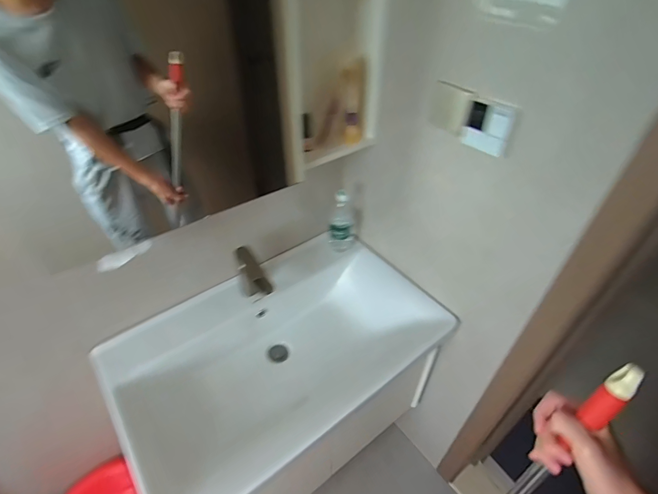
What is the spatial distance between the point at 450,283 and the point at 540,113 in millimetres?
600

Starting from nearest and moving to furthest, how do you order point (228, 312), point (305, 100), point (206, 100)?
point (305, 100) → point (228, 312) → point (206, 100)

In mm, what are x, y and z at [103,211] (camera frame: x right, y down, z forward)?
(-879, -138, 1437)

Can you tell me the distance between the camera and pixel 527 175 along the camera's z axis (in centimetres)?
80.0

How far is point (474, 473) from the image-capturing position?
1425 millimetres

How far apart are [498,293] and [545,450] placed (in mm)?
624

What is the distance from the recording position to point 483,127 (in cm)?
68.4

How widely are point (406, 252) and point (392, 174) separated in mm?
249

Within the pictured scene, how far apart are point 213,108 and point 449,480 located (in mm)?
1761

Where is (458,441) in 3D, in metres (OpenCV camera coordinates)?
(0.483, 0.726, 1.377)

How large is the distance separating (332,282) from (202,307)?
14.67 inches

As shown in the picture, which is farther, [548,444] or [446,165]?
[446,165]

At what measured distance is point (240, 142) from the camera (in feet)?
5.595

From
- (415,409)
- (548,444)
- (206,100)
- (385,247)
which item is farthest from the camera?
(206,100)

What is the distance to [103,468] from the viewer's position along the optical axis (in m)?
1.144

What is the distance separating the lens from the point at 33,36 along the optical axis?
104.0cm

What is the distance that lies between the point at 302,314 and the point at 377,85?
0.642 meters

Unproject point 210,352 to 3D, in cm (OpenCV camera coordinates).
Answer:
(-31.4, 27.8, 97.8)

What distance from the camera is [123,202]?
1.464m

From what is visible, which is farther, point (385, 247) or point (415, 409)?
point (415, 409)

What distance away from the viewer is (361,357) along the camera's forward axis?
111.6 centimetres

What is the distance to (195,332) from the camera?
96.2cm

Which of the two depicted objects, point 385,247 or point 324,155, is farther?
point 385,247
